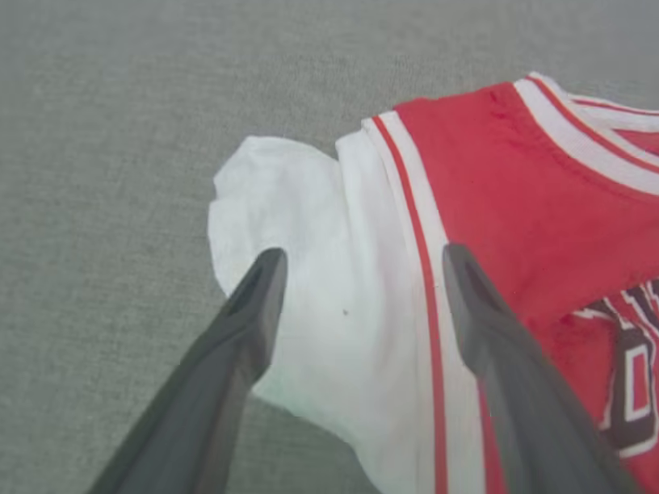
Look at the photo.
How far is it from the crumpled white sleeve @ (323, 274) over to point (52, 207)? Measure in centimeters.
11.8 cm
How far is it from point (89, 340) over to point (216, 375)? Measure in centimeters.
11.2 cm
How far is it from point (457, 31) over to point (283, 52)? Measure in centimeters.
10.3 cm
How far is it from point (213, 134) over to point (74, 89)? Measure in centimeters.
7.6 cm
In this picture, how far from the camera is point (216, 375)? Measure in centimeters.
7.2 cm
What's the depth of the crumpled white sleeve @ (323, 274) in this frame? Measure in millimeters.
156 mm
